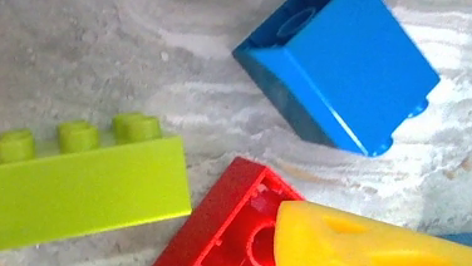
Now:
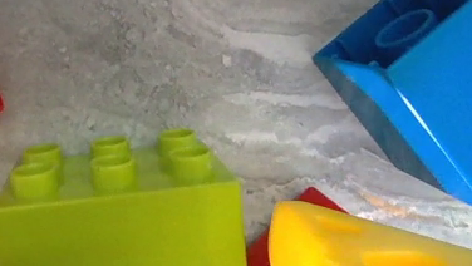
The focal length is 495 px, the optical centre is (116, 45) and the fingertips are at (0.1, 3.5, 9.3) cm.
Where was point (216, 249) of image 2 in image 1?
[165, 193]
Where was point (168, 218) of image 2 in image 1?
[126, 169]
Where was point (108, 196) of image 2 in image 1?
[77, 153]
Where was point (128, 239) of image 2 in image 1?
[98, 186]
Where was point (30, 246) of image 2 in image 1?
[17, 197]
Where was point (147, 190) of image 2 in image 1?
[108, 147]
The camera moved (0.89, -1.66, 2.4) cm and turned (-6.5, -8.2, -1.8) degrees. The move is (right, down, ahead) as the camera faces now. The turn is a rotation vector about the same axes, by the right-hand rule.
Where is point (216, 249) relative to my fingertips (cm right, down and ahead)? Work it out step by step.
In image 1: (165, 193)
Lens distortion: small
With the camera's turn undone = (165, 193) rotated by (6.5, 8.2, 1.8) degrees = (232, 139)
Disparity in y = 139 − 249 = -110 px
Pixels from centre = 139 − 45 = 94 px
Depth = (focal length × move down − pixels from centre × move ahead) ÷ disparity = (495 × (-1.66) − 94 × 2.4) ÷ (-110) = (-821.7 − 225.6) ÷ (-110) = -1047.3 ÷ (-110) = 9.5 cm
Right of the camera = (x − centre x) × depth ÷ focal length = (216 − 116) × 9.5 ÷ 495 = 1.9 cm
Down from the camera = (y − centre y) × depth ÷ focal length = (249 − 45) × 9.5 ÷ 495 = 3.9 cm
Offset = (right, down, depth) − fingertips = (1.9, 3.9, 9.5) − (0.1, 3.5, 9.3) = (1.8, 0.4, 0.2) cm
Would closing now pinch that exact spot? yes
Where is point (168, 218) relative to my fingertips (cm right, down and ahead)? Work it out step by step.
In image 1: (126, 169)
Lens distortion: small
With the camera's turn undone = (126, 169) rotated by (6.5, 8.2, 1.8) degrees = (194, 113)
Disparity in y = 113 − 218 = -105 px
Pixels from centre = 113 − 45 = 68 px
Depth = (focal length × move down − pixels from centre × move ahead) ÷ disparity = (495 × (-1.66) − 68 × 2.4) ÷ (-105) = (-821.7 − 163.2) ÷ (-105) = -984.9 ÷ (-105) = 9.4 cm
Right of the camera = (x − centre x) × depth ÷ focal length = (168 − 116) × 9.4 ÷ 495 = 1.0 cm
Down from the camera = (y − centre y) × depth ÷ focal length = (218 − 45) × 9.4 ÷ 495 = 3.3 cm
Offset = (right, down, depth) − fingertips = (1.0, 3.3, 9.4) − (0.1, 3.5, 9.3) = (0.9, -0.2, 0.1) cm
Would closing now pinch that exact spot? yes
